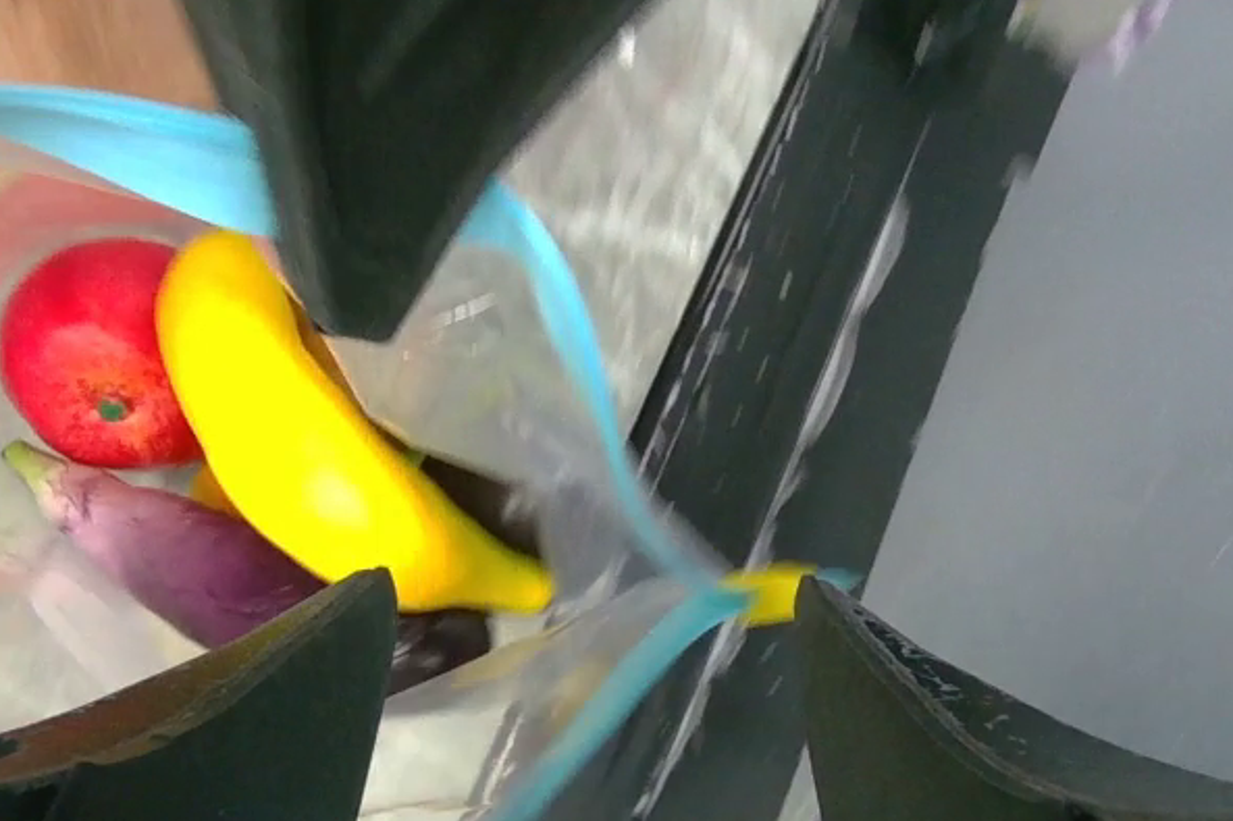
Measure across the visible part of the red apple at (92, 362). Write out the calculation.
Physical size ≈ 6.9 cm
Opposite edges: (79, 244), (105, 467)
Size in pixels = √((105 - 79)² + (467 - 244)²) = 225 px
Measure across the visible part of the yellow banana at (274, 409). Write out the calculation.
Physical size ≈ 11.3 cm
Opposite edges: (163, 285), (450, 606)
Size in pixels = √((450 - 163)² + (606 - 285)²) = 431 px
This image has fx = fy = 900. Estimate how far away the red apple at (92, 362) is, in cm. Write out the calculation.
Distance from the camera = focal length · physical size / size in pixels = 900 · 6.9 / 225 = 27.6 cm
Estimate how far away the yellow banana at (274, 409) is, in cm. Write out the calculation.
Distance from the camera = focal length · physical size / size in pixels = 900 · 11.3 / 431 = 23.6 cm
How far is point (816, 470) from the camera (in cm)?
40.3
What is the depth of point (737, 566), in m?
0.392
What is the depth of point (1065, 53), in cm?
45.1
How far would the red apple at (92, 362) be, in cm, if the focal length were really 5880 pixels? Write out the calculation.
Distance from the camera = focal length · physical size / size in pixels = 5880 · 6.9 / 225 = 180.3 cm
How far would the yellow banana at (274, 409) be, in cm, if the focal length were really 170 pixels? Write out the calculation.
Distance from the camera = focal length · physical size / size in pixels = 170 · 11.3 / 431 = 4.5 cm
